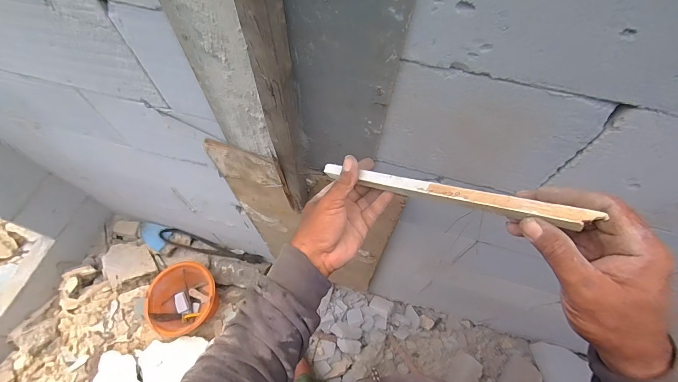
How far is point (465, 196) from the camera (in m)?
0.352
